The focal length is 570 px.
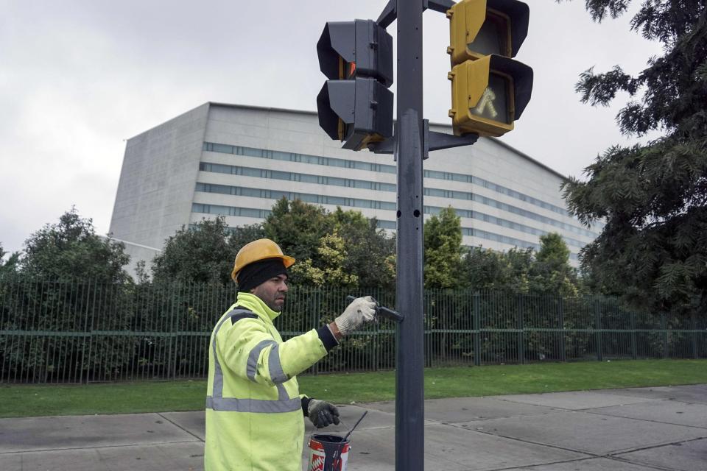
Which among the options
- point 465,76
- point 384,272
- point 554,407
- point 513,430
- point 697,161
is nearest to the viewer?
point 465,76

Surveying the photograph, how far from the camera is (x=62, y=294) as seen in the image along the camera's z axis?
39.6ft

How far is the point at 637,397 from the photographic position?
11.2m

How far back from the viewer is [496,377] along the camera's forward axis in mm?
14547

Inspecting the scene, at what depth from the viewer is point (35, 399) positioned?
31.8 ft

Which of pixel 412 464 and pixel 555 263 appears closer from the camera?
pixel 412 464

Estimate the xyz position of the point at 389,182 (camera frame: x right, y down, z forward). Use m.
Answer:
(4.39, -6.34, 68.44)

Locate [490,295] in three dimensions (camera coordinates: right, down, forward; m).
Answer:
(4.35, 1.90, 17.98)

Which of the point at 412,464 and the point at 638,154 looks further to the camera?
the point at 638,154

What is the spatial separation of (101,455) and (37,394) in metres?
5.59

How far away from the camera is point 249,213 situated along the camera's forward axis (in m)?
62.5

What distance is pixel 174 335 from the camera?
13.0 metres

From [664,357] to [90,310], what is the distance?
67.7 feet

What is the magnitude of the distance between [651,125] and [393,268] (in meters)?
11.0

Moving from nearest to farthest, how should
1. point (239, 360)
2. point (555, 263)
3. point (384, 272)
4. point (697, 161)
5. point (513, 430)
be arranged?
1. point (239, 360)
2. point (697, 161)
3. point (513, 430)
4. point (384, 272)
5. point (555, 263)

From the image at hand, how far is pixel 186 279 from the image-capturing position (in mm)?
16656

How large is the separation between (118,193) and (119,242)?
61.1 metres

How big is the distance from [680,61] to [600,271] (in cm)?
275

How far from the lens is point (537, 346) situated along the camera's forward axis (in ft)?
62.5

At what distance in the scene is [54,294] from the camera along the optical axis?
39.0 ft

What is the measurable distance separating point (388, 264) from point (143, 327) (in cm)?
769

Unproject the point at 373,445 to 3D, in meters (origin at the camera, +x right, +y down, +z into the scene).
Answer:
(0.23, 2.43, 6.56)

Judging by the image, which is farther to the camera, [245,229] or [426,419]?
[245,229]
